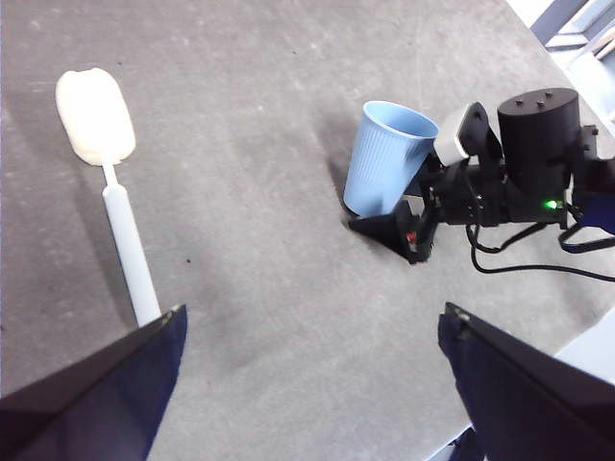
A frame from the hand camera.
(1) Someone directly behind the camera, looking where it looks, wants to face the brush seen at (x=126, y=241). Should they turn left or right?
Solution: Left
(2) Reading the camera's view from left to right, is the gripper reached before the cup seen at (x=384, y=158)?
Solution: Yes
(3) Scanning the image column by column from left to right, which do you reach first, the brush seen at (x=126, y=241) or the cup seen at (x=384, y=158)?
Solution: The brush
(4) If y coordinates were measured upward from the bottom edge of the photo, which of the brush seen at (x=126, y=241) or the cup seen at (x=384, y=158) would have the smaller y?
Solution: The brush
